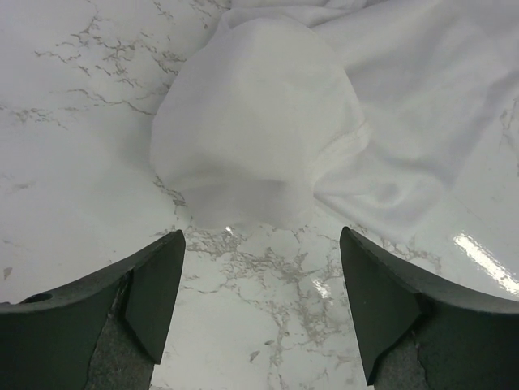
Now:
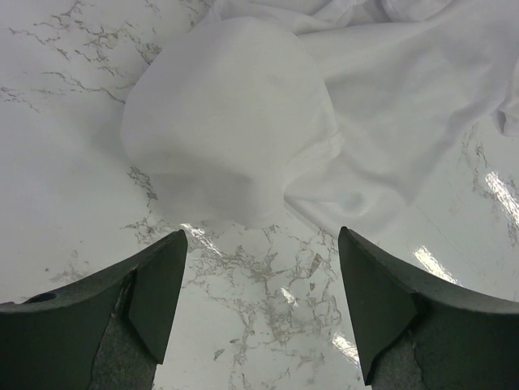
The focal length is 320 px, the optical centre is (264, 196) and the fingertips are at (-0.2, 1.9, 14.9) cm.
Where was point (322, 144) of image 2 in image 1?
[349, 136]
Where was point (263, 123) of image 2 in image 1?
[284, 121]
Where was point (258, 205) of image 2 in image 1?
[283, 206]
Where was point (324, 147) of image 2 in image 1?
[351, 139]
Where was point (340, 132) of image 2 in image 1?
[367, 122]
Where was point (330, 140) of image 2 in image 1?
[357, 132]
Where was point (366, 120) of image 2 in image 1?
[395, 105]
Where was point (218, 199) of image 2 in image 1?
[243, 203]
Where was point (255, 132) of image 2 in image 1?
[275, 131]
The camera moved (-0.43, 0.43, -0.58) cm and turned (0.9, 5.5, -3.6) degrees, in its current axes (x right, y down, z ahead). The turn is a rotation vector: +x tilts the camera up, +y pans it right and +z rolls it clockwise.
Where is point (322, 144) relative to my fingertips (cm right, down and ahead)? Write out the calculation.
Same point in image 1: (349, 136)
Lens distortion: small
Corrected for the turn = (349, 136) rotated by (-0.9, -5.5, 3.6) degrees = (320, 147)
Shift in y = 147 - 144 = 3 px, too small to triangulate
Depth: about 26.1 cm
Right of the camera = (x - centre x) * depth / focal length = (322 - 264) * 26.1 / 320 = 4.7 cm
Down from the camera = (y - centre y) * depth / focal length = (144 - 196) * 26.1 / 320 = -4.2 cm
Offset = (right, down, depth) - fingertips = (4.7, -4.2, 26.1) - (-0.2, 1.9, 14.9) = (4.9, -6.1, 11.2) cm
If I closed now, would that point be between the fingertips? no
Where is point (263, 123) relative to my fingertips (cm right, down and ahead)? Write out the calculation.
Same point in image 1: (284, 121)
Lens distortion: small
Corrected for the turn = (284, 121) rotated by (-0.9, -5.5, 3.6) degrees = (258, 127)
Shift in x = 258 - 263 = -5 px, too small to triangulate
Depth: about 21.3 cm
Right of the camera = (x - centre x) * depth / focal length = (263 - 264) * 21.3 / 320 = -0.1 cm
Down from the camera = (y - centre y) * depth / focal length = (123 - 196) * 21.3 / 320 = -4.9 cm
Offset = (right, down, depth) - fingertips = (-0.1, -4.9, 21.3) - (-0.2, 1.9, 14.9) = (0.1, -6.8, 6.4) cm
If I closed now, would that point be between the fingertips? no
